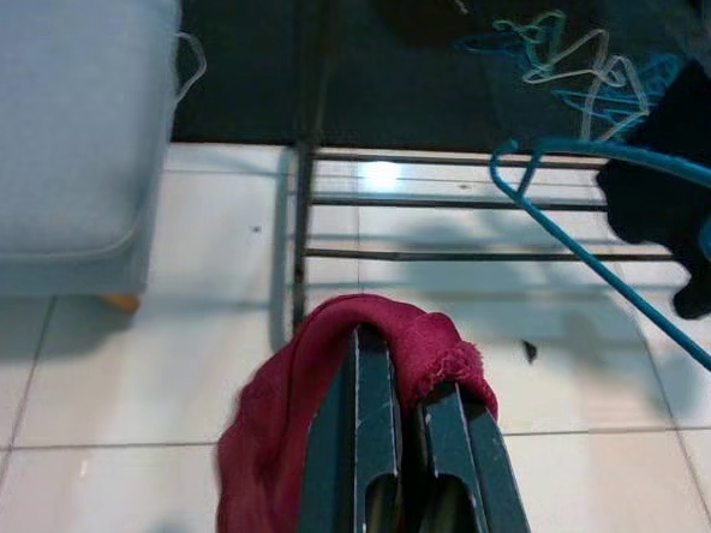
Seen from the camera, the point at (42, 149) lies at a depth of 60.3cm.
The point at (595, 384) sits 93.7cm from the camera.
The distance between the lens and the point at (491, 515) is 6.5cm.
In camera coordinates, the point at (17, 457) has a depth of 77.2cm.
The point at (17, 457) and the point at (595, 384) are 101.3cm apart.
Between the point at (240, 313) and the point at (380, 364), the greater distance from the camera belongs to the point at (240, 313).
The range from the camera to the point at (577, 99) is 132.6cm.
